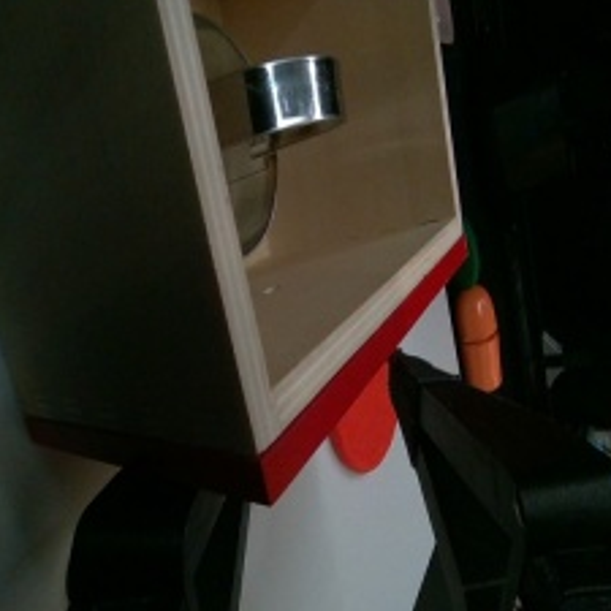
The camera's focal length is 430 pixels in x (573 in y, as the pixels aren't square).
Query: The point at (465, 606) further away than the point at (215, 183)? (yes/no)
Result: Yes.
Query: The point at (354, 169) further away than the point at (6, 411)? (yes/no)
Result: Yes.
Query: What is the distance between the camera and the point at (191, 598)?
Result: 7.3 centimeters.
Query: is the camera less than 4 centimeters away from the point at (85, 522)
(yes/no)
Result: No.
